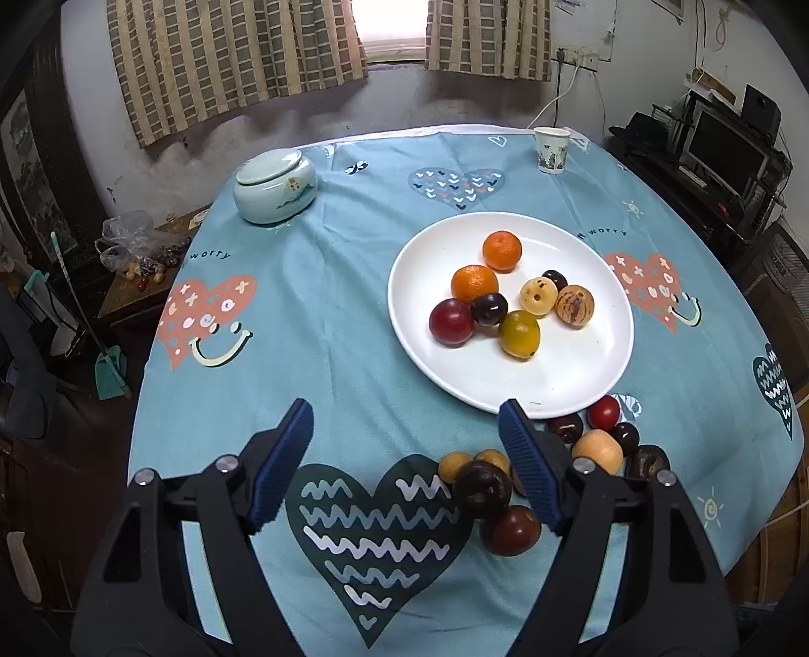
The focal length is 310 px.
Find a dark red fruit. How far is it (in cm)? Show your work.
Location: (450, 318)
Edges: (435, 306), (468, 339)
Apparent size = √((468 - 435)² + (339 - 306)²) = 47 px
Physical size ≈ 4.0 cm
Distance from the camera = focal length × physical size / apparent size = 310 × 4.0 / 47 = 26.4 cm
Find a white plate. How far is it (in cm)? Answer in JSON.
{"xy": [574, 368], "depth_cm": 25.9}
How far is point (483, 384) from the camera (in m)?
0.256
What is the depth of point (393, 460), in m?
0.224
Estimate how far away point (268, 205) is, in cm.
39.1
